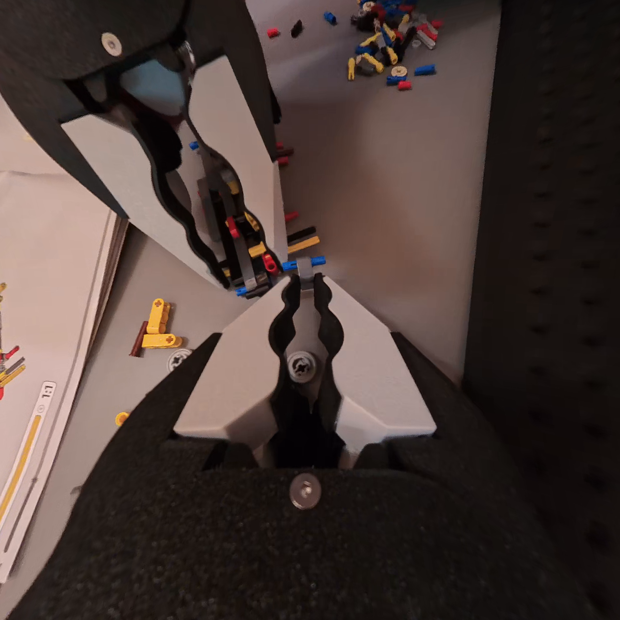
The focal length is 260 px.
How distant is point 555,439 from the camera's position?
0.394 ft

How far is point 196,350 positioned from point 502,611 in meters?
0.089

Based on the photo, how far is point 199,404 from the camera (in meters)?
0.070

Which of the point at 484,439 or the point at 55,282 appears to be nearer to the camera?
the point at 484,439

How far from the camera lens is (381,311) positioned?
165 mm

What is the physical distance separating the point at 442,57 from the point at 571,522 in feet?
1.081

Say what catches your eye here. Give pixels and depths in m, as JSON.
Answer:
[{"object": "dark pegged mat", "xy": [553, 302], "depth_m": 0.138}, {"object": "blue pin", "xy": [317, 261], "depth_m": 0.143}, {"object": "grey bench", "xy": [386, 168], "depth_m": 0.197}, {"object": "instruction booklet", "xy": [50, 285], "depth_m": 0.180}]

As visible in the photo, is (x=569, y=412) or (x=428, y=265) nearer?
(x=569, y=412)

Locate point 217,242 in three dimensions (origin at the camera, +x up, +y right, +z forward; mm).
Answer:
(49, -67, 190)

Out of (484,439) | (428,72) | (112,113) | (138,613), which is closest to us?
(138,613)

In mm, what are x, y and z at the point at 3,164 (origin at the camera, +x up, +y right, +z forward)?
(125, -264, 224)

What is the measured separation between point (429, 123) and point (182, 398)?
0.254 meters

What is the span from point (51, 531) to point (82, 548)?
0.163 meters

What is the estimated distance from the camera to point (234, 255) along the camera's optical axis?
178 millimetres

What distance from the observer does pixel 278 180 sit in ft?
0.435

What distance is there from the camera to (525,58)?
0.194 metres

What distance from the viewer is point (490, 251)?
15.7 cm

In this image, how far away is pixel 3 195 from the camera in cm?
20.2
